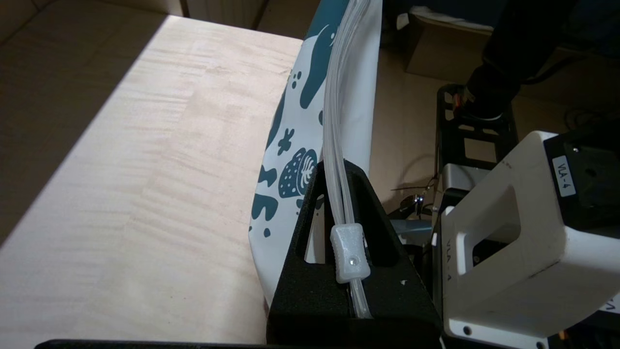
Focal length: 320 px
The 3D distance between the spot at (184, 50) and the spot at (599, 231) comes to 44.6 cm.
The distance between the lens and the spot at (38, 83) is 32.8 cm.
The distance from the camera to the spot at (150, 217) is 26.5 cm.
The depth gap between the spot at (191, 235) and the farther spot at (184, 50) is 11.7 cm.
The spot at (421, 148) has a depth from the camera of 130.4 cm.
